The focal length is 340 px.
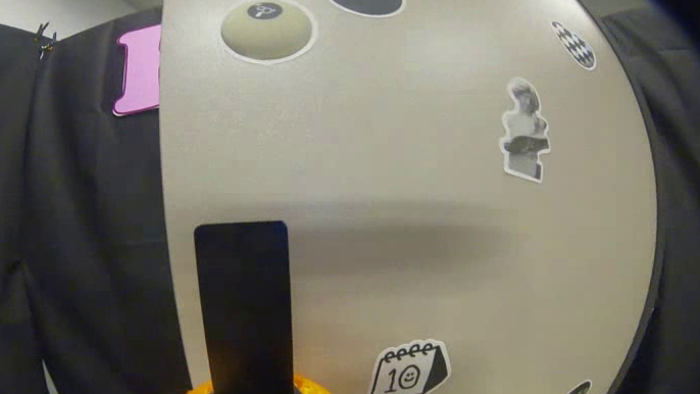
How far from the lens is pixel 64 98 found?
0.980 feet

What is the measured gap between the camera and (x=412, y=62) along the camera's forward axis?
151 millimetres

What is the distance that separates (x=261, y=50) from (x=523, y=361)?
0.799 ft

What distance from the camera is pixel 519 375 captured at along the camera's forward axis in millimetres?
157

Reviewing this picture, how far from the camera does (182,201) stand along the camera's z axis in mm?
130

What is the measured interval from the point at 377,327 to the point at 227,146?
11.6 cm

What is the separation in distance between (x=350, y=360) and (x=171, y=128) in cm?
15.2

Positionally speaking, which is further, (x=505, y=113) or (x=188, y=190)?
(x=505, y=113)

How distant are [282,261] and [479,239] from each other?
0.325 ft

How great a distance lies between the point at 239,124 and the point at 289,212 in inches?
2.01

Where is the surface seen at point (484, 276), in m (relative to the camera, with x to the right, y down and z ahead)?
(0.070, 0.041, 0.152)

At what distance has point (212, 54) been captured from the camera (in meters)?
0.14

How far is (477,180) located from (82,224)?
391mm

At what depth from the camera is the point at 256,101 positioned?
0.14m

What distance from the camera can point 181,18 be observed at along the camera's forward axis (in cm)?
14.0

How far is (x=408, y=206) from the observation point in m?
0.15

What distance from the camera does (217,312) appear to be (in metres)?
0.10

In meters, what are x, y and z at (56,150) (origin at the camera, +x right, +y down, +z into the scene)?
(-0.354, -0.086, 0.282)

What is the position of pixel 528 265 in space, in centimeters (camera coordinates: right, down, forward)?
(10.1, 3.7, 15.8)
